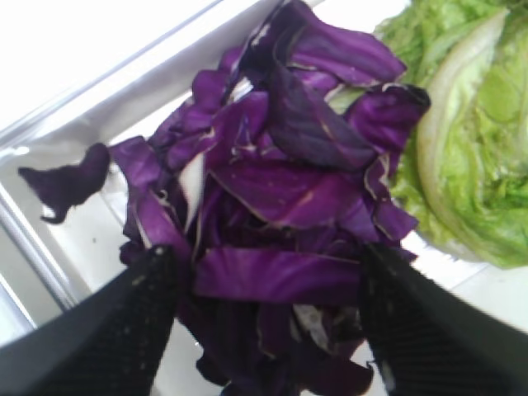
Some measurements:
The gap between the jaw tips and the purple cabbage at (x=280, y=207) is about 0.8 inches.
